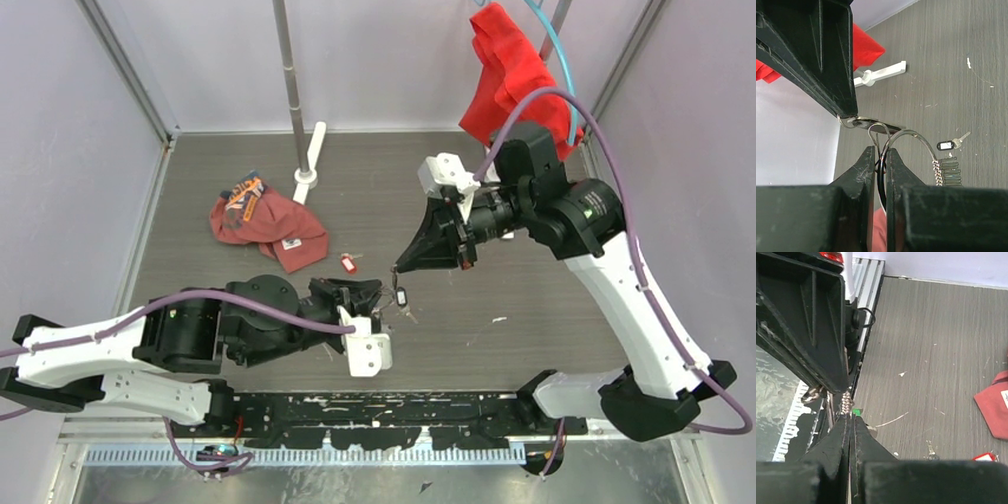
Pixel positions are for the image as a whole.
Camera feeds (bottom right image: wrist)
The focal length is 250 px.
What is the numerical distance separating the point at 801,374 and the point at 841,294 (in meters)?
0.061

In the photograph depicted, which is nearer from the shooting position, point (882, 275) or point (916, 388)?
point (916, 388)

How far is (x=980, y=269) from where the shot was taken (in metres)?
0.772

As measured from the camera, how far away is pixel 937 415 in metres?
0.565

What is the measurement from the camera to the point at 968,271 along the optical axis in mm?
780

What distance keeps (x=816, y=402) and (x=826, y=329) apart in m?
0.423

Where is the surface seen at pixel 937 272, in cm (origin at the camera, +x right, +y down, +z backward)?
(16.6, -31.8, -80.0)

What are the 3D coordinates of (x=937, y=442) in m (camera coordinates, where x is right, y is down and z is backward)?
(0.115, 0.135, -0.536)

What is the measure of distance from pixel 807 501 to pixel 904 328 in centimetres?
66.5

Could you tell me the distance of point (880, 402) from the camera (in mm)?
576

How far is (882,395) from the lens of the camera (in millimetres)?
585

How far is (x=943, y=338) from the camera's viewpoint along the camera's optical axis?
2.185 feet

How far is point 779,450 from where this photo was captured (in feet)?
1.684

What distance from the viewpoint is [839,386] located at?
16.6 centimetres

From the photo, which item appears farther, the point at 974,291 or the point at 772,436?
the point at 974,291

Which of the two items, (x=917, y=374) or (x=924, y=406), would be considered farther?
(x=917, y=374)

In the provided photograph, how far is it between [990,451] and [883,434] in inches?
8.65
